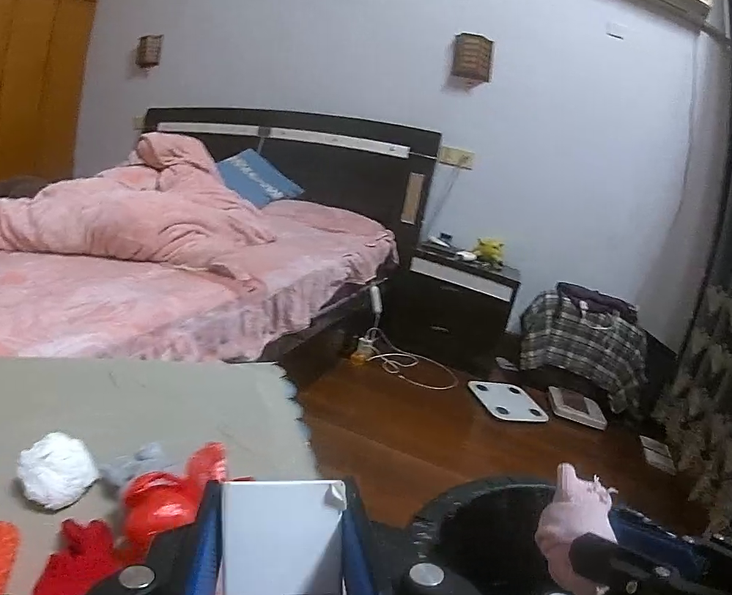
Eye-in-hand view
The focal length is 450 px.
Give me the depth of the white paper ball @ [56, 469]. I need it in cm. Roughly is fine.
23 centimeters

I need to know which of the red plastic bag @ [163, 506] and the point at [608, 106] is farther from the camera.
The point at [608, 106]

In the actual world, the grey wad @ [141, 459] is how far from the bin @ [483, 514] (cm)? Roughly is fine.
28 centimeters

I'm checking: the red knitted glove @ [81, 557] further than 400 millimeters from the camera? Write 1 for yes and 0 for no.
0

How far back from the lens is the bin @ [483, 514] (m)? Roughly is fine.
0.35 meters

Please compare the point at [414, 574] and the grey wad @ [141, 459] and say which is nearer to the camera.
The point at [414, 574]

